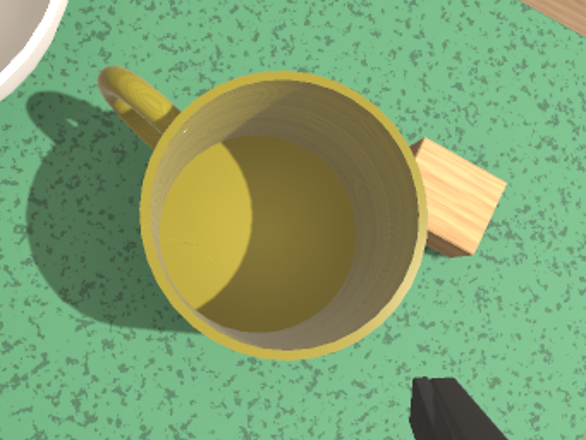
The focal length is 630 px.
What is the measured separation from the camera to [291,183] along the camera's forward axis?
276 millimetres

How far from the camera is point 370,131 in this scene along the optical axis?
21.7 cm

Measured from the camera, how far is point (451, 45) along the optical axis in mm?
300

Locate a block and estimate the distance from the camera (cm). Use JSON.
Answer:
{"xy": [456, 198], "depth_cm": 26.5}

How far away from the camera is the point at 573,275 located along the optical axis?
0.298 metres

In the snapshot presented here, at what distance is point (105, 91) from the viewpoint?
218 mm

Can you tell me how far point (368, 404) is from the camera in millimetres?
275

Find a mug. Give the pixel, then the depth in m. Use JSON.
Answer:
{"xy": [275, 208], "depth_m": 0.273}

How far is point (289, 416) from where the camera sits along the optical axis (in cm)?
26.9
